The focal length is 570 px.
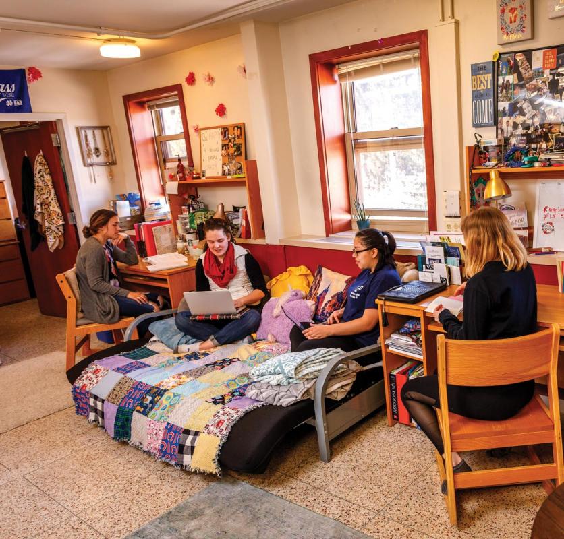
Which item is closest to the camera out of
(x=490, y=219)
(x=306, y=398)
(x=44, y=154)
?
(x=490, y=219)

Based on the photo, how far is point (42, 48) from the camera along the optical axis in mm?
4605

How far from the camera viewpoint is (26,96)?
5.25 metres

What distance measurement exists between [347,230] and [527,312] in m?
2.25

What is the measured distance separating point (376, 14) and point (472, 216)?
190cm

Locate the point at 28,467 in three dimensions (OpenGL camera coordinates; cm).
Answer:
(-142, -111, -321)

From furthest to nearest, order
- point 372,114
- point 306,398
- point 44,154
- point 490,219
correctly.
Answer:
point 44,154 > point 372,114 > point 306,398 > point 490,219

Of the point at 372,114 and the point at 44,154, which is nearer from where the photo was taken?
the point at 372,114

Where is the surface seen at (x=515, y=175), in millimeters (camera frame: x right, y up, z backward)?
(1350, 544, -3309)

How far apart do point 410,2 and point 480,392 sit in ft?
8.19

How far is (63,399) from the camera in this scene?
4.08 meters

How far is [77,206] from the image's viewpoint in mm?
5742

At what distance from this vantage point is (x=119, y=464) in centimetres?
313

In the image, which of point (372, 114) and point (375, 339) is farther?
point (372, 114)

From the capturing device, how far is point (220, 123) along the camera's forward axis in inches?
195

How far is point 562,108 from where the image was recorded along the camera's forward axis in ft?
10.1

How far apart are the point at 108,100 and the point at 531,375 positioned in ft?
16.6

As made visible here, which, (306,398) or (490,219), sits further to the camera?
(306,398)

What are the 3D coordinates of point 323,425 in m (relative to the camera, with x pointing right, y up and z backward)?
(0.21, -0.79, -2.89)

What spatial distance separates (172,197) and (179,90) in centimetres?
97

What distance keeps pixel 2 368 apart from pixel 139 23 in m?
3.03

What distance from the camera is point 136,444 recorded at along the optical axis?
3.14m

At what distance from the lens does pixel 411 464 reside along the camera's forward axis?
283cm
